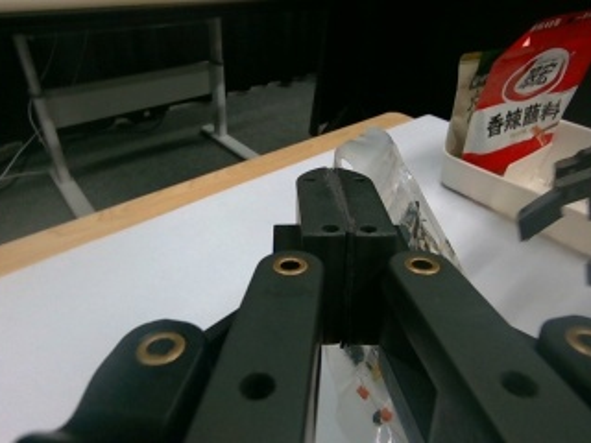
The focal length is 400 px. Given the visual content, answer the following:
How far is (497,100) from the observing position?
0.45 m

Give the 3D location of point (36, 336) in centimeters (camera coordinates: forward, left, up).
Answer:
(31.7, 20.4, -9.1)

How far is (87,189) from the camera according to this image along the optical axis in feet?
5.42

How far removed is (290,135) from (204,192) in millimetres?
1685

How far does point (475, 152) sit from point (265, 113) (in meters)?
2.00

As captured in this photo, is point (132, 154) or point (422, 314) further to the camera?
point (132, 154)

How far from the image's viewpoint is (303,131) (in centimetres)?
219.4

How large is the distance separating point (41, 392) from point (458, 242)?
0.41m

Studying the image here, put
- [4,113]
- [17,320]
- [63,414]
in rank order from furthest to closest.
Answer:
[4,113]
[17,320]
[63,414]

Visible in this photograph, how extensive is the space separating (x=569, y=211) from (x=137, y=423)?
492 millimetres

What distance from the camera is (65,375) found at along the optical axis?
292 mm

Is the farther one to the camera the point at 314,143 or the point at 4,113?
the point at 4,113

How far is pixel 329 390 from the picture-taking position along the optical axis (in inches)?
11.05

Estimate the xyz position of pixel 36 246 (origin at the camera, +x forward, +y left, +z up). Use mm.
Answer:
(427, 275, -26)

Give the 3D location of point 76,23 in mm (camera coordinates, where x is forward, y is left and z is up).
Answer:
(1008, 550, 500)

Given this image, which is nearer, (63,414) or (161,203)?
(63,414)

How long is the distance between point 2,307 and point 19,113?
1837 mm

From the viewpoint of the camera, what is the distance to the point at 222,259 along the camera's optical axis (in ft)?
1.32

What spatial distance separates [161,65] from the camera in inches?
81.69

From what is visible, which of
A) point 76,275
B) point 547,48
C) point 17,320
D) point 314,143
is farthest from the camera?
point 314,143

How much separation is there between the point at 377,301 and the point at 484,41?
129.6 centimetres

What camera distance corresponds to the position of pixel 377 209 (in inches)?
3.87

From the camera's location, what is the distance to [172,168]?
5.977ft
